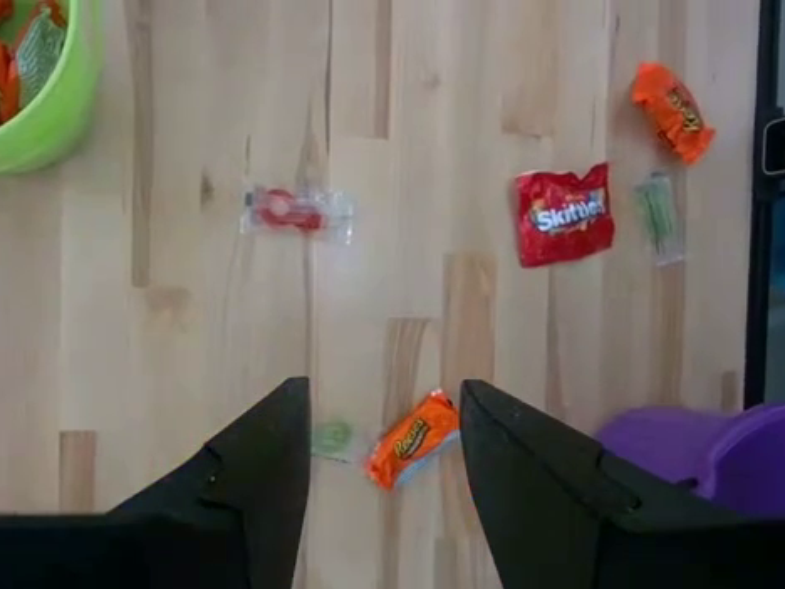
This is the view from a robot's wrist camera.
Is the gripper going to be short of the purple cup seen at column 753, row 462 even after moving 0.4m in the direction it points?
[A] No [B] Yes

A

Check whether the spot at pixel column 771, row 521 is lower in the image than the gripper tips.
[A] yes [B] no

A

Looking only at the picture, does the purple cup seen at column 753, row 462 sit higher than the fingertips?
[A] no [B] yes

A

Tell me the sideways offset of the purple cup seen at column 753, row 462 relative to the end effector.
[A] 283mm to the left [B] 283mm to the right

B

